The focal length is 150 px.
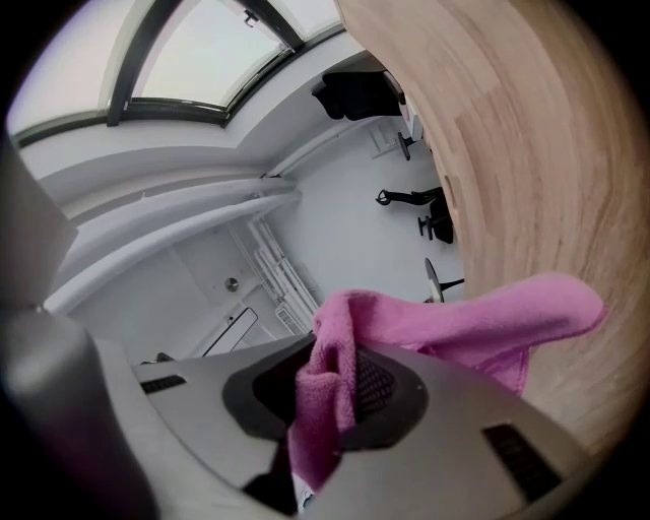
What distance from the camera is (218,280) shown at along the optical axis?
77.37 inches

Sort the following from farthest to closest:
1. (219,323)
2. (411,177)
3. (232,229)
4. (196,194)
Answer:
(232,229) → (219,323) → (411,177) → (196,194)

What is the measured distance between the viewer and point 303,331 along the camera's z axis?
8.083ft

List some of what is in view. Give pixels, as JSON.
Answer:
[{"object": "pink cloth", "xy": [413, 324]}]

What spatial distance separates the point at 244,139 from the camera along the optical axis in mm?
979

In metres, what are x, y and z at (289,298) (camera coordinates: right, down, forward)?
(-0.647, 0.613, 2.462)

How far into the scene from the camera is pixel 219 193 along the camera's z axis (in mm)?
1028

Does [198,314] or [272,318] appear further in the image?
[272,318]

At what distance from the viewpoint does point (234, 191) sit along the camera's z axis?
3.800 feet

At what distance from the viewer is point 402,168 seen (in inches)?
62.07

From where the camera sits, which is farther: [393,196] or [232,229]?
[232,229]

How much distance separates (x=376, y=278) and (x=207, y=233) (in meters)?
2.70

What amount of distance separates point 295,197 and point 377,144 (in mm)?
1248

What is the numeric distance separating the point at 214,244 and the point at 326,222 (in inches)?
68.41

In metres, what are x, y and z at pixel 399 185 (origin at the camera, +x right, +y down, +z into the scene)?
(0.868, -0.933, 1.685)

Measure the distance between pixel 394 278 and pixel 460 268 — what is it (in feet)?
3.34

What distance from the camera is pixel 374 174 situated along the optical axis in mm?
1713

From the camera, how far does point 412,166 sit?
1.53m
